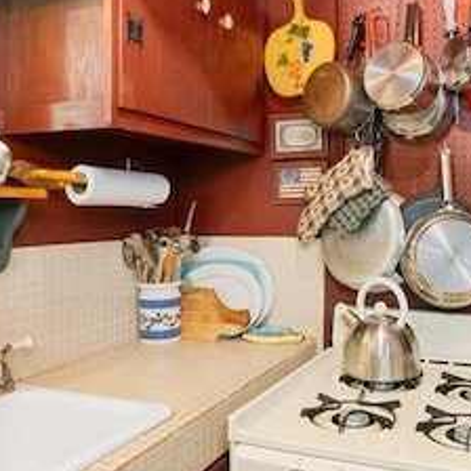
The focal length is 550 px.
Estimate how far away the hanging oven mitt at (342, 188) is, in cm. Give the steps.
Endpoints: (296, 234), (377, 166)
Actual span ≈ 30.7 cm
Span in pixels = √((377 - 296)² + (234 - 166)²) = 106 px
Distance = focal length · actual span / span in pixels = 550 · 30.7 / 106 = 159.3 cm
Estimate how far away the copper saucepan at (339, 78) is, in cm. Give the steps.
Endpoints: (353, 17), (361, 126)
Actual span ≈ 32.4 cm
Span in pixels = √((361 - 353)² + (126 - 17)²) = 109 px
Distance = focal length · actual span / span in pixels = 550 · 32.4 / 109 = 163.5 cm
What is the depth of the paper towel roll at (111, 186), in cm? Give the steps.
Endpoints: (66, 184), (170, 195)
Actual span ≈ 26.9 cm
Span in pixels = √((170 - 66)² + (195 - 184)²) = 105 px
Distance = focal length · actual span / span in pixels = 550 · 26.9 / 105 = 140.9 cm
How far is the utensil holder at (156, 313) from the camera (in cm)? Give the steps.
Endpoints: (158, 282), (158, 343)
Actual span ≈ 18.6 cm
Span in pixels = 343 - 282 = 61 px
Distance = focal length · actual span / span in pixels = 550 · 18.6 / 61 = 167.7 cm
